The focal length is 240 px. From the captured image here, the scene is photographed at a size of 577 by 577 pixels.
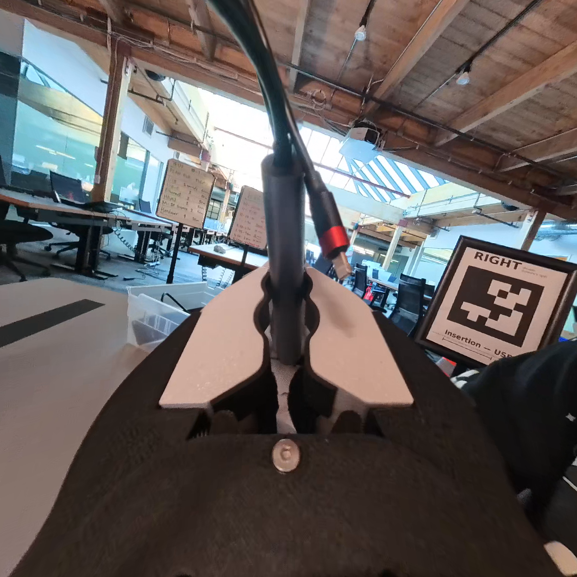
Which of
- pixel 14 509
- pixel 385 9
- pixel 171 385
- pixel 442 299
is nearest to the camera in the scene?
pixel 171 385

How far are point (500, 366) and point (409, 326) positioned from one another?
2.284m

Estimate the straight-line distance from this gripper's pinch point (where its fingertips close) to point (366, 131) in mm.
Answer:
3876

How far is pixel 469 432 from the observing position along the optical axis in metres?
0.057

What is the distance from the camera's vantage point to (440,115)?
3.597 meters

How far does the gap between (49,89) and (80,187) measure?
2253 millimetres

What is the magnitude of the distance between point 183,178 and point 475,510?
1573mm

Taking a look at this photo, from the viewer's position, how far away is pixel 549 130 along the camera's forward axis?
10.492ft

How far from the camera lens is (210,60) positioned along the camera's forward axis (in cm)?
351.3

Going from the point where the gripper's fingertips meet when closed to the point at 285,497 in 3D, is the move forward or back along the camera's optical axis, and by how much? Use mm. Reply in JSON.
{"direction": "back", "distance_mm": 100}

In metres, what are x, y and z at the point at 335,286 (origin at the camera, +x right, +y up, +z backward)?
(0.021, 0.001, -0.109)

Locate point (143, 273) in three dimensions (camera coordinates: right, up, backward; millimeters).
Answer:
(-2051, 210, -3417)

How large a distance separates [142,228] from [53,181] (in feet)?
3.526

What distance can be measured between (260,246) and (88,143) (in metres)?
5.561

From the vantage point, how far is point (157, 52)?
3527 mm

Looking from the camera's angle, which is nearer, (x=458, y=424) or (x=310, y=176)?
(x=458, y=424)

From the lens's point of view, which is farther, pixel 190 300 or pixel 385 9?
pixel 385 9

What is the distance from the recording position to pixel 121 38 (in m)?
3.359

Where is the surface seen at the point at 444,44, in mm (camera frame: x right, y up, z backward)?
(1655, 2589, -2567)

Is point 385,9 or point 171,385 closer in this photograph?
point 171,385

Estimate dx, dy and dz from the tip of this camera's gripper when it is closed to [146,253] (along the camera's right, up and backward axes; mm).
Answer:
(-2468, 595, -4074)

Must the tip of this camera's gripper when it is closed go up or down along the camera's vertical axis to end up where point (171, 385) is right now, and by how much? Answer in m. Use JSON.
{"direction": "down", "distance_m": 0.037}

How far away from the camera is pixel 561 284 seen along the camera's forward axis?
1.754 feet

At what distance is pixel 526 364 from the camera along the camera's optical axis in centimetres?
31.3

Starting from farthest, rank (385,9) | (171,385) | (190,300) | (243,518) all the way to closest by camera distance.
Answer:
(385,9)
(190,300)
(171,385)
(243,518)

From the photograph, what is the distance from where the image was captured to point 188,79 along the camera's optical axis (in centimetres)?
361.7

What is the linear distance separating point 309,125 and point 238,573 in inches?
186.12
